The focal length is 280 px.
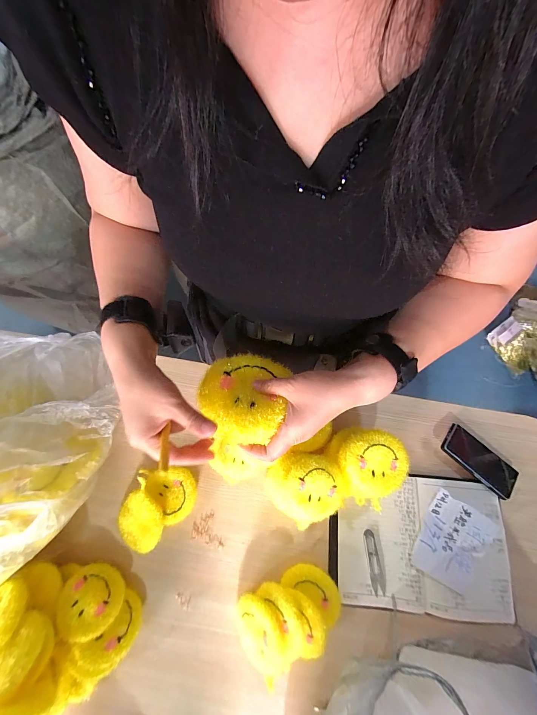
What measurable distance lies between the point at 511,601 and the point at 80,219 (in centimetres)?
159.6

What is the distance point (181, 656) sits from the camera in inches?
21.86

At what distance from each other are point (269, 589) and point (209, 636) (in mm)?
178

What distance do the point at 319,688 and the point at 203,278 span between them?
779mm

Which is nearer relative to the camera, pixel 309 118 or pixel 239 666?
pixel 309 118

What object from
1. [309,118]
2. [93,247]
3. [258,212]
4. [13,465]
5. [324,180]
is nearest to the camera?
[309,118]

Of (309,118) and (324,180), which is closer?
(309,118)

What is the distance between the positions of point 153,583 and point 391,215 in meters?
0.77

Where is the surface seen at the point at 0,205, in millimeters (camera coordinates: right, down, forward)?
(-804, -458, 835)

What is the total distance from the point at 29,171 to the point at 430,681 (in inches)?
57.44

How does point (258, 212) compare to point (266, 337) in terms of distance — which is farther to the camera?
point (266, 337)

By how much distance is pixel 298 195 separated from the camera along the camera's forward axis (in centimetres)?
21.0

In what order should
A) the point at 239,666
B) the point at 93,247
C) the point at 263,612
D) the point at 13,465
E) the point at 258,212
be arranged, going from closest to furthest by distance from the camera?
the point at 258,212 → the point at 93,247 → the point at 13,465 → the point at 263,612 → the point at 239,666

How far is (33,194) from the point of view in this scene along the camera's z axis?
0.87 metres

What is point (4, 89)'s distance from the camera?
2.480 ft

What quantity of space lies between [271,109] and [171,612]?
2.646ft

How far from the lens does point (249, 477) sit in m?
0.60

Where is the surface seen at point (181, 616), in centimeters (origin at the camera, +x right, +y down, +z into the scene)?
(-17.7, 52.6, 56.5)

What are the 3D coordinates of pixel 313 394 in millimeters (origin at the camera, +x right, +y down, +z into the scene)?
(46, 38, 287)

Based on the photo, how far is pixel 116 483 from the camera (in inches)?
25.56

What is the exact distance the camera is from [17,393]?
0.52 metres

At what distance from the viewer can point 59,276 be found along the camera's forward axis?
3.580 ft

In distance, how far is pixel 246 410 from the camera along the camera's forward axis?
0.994 ft
